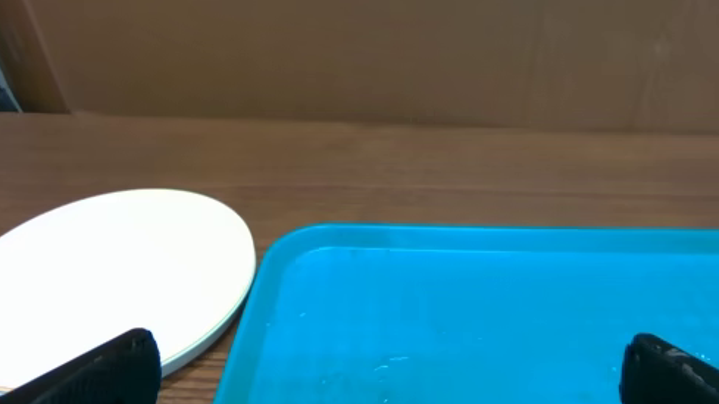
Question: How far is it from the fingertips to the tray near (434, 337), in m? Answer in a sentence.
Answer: The distance from the fingertips to the tray is 0.221 meters.

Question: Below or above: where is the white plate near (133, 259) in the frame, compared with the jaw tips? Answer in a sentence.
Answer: In the frame, the white plate near (133, 259) is above the jaw tips.

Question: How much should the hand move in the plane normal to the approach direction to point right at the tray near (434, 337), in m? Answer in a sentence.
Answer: The in-plane displacement from the gripper axis to the tray near (434, 337) amounts to 0.027 meters to the right and 0.149 meters down.

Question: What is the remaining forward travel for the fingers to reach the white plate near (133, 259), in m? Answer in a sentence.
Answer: For the fingertips to be even with the white plate, the arm must advance 0.226 meters.

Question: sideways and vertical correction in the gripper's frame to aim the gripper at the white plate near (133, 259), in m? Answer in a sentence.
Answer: The alignment correction needed for the white plate near (133, 259) in the gripper frame is 0.195 meters to the left and 0.135 meters down.

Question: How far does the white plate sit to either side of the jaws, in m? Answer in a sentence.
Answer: The lateral shift required before the jaws line up with the white plate is 0.195 meters to the left.

